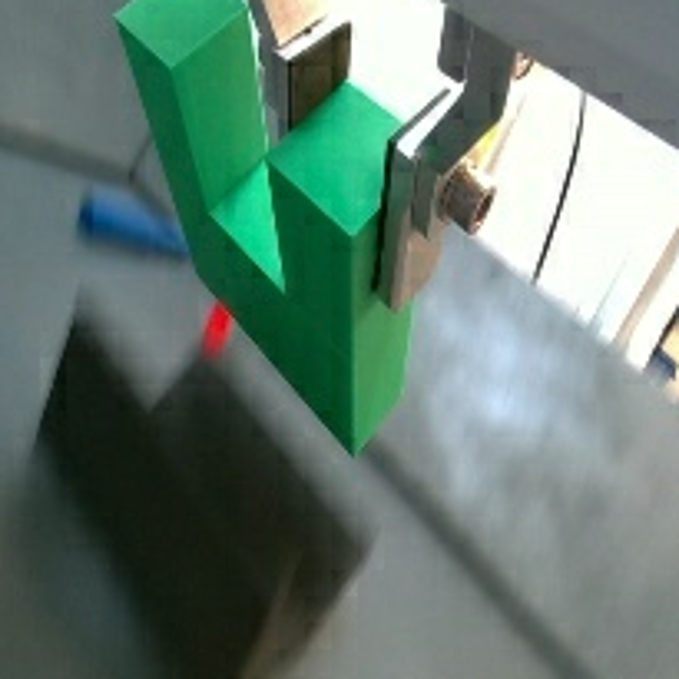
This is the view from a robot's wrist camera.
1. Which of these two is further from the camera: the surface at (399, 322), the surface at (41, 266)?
the surface at (41, 266)
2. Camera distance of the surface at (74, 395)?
201 mm
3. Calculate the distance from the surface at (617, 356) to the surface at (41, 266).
432 mm
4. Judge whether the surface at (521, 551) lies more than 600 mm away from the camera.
no
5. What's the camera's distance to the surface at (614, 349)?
435 mm
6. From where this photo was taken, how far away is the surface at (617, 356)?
431 mm
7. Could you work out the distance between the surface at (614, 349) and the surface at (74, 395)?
407 mm
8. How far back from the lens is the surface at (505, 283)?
465 mm
